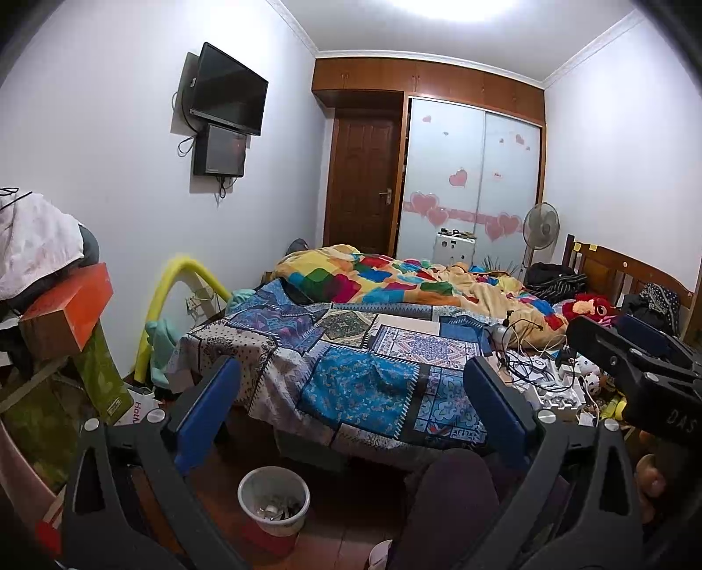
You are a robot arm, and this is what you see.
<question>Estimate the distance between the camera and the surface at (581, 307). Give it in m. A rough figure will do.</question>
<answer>1.0</answer>
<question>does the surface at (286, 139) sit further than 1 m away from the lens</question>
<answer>Yes</answer>
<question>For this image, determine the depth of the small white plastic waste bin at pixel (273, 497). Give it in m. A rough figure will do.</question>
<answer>0.6</answer>
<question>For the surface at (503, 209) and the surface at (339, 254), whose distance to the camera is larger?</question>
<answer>surface at (503, 209)</answer>
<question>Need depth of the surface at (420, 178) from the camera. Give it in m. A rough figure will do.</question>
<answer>2.4</answer>
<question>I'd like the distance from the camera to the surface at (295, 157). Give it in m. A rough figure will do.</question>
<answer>2.3</answer>
